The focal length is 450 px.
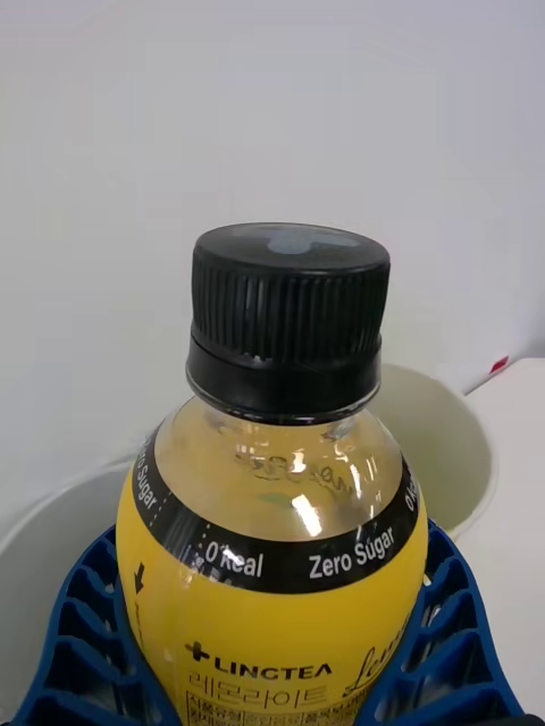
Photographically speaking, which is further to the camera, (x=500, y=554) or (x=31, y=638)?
(x=500, y=554)

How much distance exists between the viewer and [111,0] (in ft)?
0.74

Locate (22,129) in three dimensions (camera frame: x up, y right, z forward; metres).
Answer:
(0.122, -0.129, 0.229)

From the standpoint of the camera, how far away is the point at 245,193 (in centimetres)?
31.9

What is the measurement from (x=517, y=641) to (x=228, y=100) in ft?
1.80

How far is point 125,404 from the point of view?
1.135ft

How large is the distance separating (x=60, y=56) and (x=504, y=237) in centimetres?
51.6

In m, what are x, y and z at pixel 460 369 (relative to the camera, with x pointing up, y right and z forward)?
(-0.006, 0.284, 0.668)

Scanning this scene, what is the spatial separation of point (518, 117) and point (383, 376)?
0.30 m

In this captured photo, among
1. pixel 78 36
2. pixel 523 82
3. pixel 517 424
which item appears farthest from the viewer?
pixel 517 424

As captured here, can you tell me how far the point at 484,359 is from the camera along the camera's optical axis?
699 millimetres

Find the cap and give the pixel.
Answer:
[287, 318]

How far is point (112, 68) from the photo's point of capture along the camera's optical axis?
23.8 cm

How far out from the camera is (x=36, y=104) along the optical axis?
0.23 m

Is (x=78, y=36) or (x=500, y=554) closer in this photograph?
(x=78, y=36)

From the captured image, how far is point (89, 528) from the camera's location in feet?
1.20

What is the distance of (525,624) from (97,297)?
20.34 inches

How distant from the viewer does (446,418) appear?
411mm
